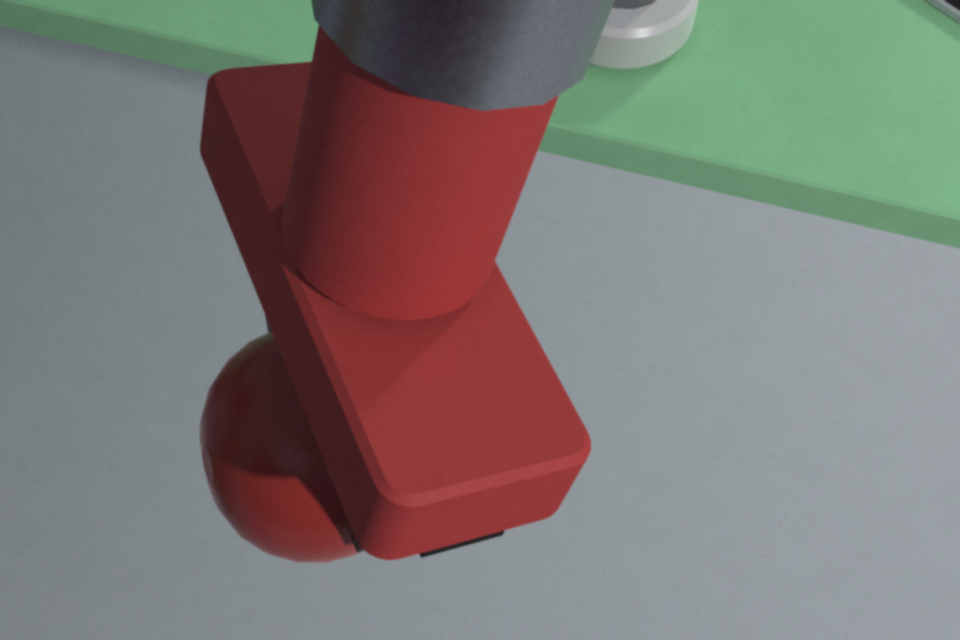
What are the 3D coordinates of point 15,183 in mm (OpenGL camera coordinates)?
(-679, 200, -1824)

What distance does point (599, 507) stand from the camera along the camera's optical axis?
1.579 m

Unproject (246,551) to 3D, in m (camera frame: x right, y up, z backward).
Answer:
(-0.288, -0.286, -1.540)

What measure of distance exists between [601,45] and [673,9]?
0.050m

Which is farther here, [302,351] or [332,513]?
[332,513]

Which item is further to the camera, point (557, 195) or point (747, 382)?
point (557, 195)

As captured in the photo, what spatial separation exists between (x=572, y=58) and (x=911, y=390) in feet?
5.104

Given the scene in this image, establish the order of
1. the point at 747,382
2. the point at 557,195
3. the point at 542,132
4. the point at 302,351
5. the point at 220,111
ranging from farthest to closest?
1. the point at 557,195
2. the point at 747,382
3. the point at 220,111
4. the point at 302,351
5. the point at 542,132

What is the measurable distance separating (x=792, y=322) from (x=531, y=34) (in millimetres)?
1567

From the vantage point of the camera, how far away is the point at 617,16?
77.4 cm

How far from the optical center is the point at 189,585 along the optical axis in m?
1.516

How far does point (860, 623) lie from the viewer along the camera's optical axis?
1508 mm

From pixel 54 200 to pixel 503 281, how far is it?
1640mm

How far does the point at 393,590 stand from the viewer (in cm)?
151.8

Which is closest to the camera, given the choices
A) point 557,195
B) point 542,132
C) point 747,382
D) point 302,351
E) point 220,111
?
point 542,132

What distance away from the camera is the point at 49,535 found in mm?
1545

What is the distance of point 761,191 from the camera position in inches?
30.38

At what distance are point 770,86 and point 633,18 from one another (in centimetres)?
9.9

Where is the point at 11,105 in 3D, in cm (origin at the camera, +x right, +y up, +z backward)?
(-71.4, 32.7, -190.0)

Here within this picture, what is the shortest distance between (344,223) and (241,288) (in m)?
1.506

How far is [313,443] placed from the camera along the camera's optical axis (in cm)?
32.5

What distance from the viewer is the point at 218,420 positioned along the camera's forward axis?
0.337m

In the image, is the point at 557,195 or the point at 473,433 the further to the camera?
the point at 557,195
